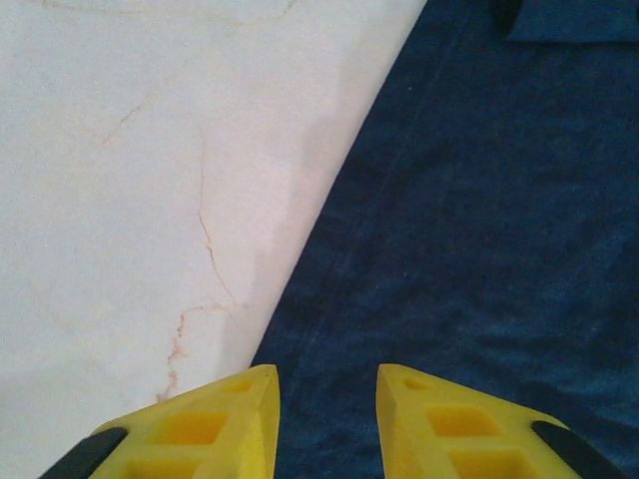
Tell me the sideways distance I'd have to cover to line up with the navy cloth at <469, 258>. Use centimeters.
6.6 to the right
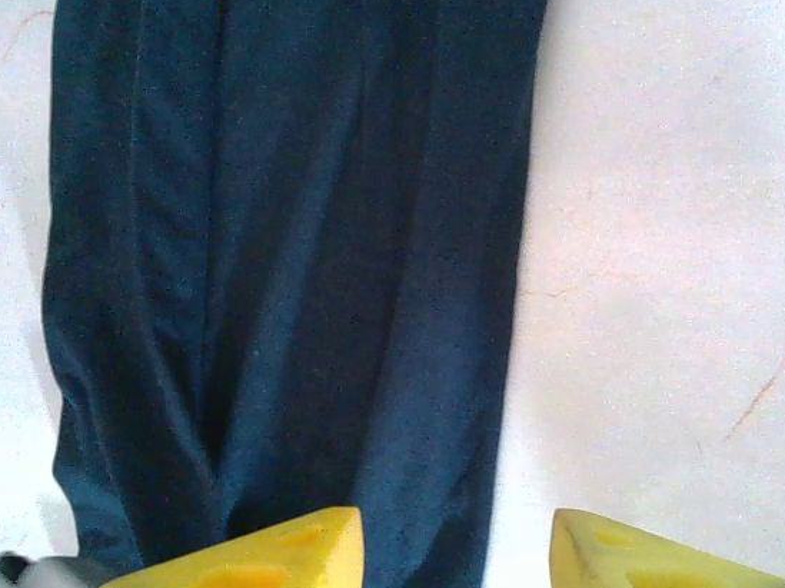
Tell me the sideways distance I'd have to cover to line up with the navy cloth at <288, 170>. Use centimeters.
7.8 to the left
